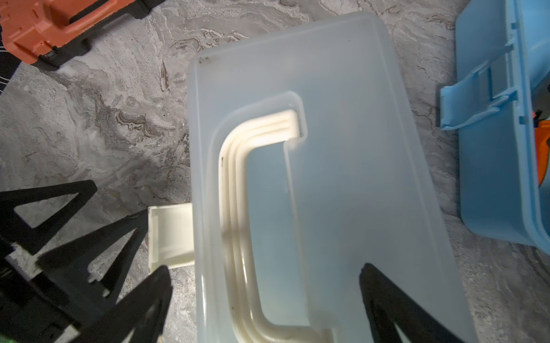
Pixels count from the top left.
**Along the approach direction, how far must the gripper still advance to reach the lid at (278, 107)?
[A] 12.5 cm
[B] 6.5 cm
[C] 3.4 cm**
[B] 6.5 cm

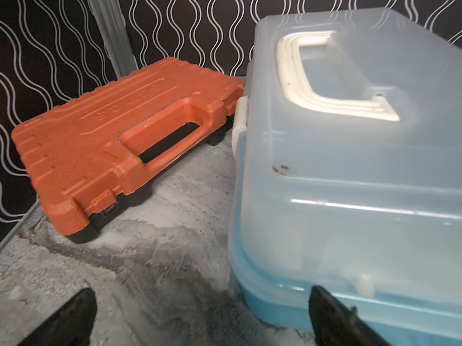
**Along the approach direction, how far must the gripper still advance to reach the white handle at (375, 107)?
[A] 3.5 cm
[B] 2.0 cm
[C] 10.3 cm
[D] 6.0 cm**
[D] 6.0 cm

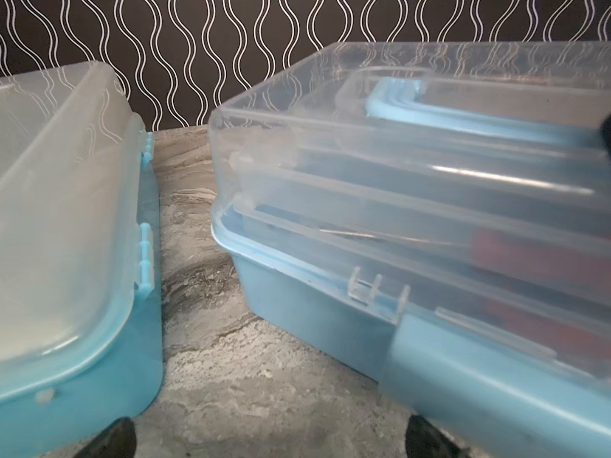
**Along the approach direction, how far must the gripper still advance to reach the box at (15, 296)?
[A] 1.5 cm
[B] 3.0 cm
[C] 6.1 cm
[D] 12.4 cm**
[A] 1.5 cm

